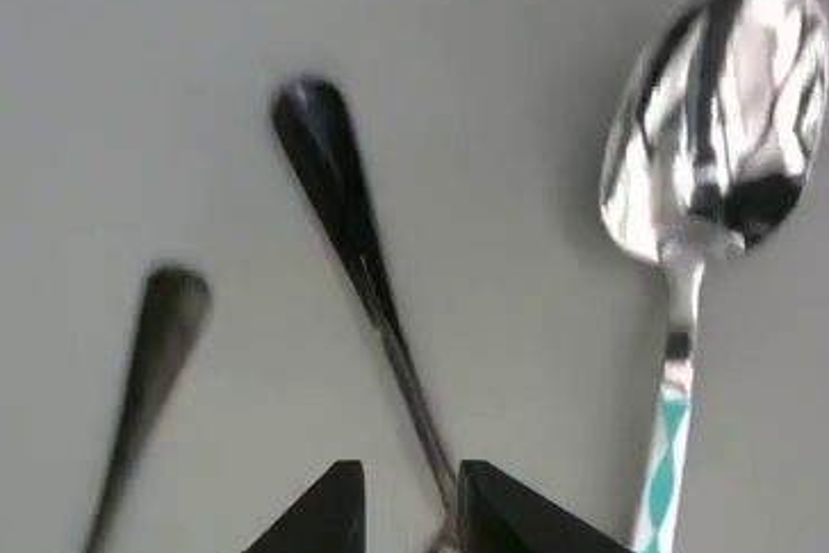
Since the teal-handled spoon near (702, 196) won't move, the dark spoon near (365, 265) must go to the right in the image to meet it.
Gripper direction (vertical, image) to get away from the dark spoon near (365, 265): down.
